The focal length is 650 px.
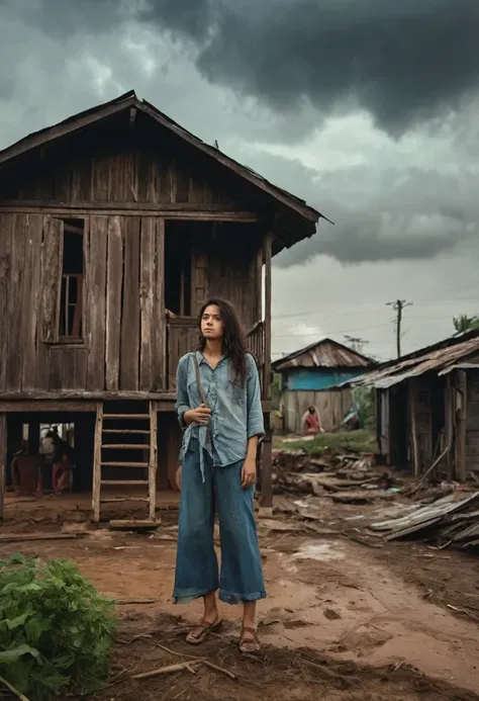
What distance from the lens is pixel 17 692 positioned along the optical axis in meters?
3.04

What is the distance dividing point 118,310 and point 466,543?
6.18 metres

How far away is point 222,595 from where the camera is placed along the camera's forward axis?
4.14 m

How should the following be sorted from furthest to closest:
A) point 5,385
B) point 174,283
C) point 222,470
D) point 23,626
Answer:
1. point 174,283
2. point 5,385
3. point 222,470
4. point 23,626

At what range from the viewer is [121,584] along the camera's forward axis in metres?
6.46

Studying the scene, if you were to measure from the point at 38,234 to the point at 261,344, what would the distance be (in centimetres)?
403

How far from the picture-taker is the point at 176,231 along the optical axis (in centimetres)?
1201

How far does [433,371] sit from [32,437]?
9486 millimetres

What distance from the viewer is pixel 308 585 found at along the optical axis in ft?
20.9

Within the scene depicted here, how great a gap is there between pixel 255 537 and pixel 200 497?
1.44 feet

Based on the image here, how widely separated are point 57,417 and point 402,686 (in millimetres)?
11293

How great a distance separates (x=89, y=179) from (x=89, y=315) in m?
2.27

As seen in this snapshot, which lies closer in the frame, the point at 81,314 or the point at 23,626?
the point at 23,626

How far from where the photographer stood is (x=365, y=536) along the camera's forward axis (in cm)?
929

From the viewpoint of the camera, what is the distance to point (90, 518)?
10.3 metres

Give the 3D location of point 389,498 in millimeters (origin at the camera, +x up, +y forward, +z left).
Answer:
(-3073, 13609, -3126)

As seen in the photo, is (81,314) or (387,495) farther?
(387,495)

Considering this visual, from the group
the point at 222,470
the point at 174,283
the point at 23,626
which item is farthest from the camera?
the point at 174,283

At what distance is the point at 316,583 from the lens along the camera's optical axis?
6477mm

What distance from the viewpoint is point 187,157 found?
11.1 meters

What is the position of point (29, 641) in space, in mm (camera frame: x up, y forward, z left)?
(-1447, 3248, 1042)

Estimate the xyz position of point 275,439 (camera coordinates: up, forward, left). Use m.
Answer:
(-3.98, 29.23, -1.61)

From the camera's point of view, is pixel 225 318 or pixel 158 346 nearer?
pixel 225 318
